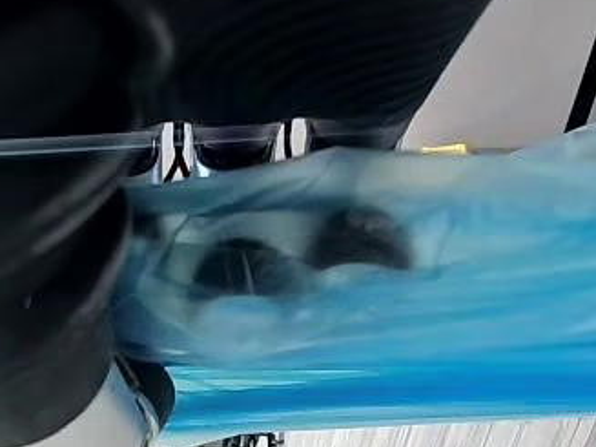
- What's the z-distance of the spot at pixel <4, 93> from the camera?
A. 4.2 cm B. 1.4 cm C. 7.2 cm D. 2.4 cm
- A.
- Compared with the spot at pixel <172, 411>, is the spot at pixel <449, 396> farther from the camera?
A. No B. Yes
- B.
- Depth reading at the spot at pixel <46, 64>?
A. 4.3 cm B. 0.5 cm C. 1.1 cm D. 2.1 cm
- A.
- What is the Euclidean distance between the spot at pixel <46, 64> and the spot at pixel <489, 327>?
A. 9.3 cm B. 5.6 cm C. 15.6 cm
- A.
- How far off is the spot at pixel <50, 365> from the spot at pixel <4, 93>?
A. 0.8 cm B. 0.4 cm C. 1.5 cm D. 3.0 cm
- D.
- How far is the spot at pixel <489, 327> from me, looking through this camera?
A. 11.1 cm B. 21.9 cm
- A.
- What's the spatial distance between the spot at pixel <449, 396> and the spot at pixel <336, 398>?
A. 3.7 cm B. 2.3 cm C. 8.9 cm D. 5.7 cm
- B.
- Quick one: depth of the spot at pixel <50, 365>?
A. 16.1 cm B. 5.6 cm C. 9.5 cm
- B.
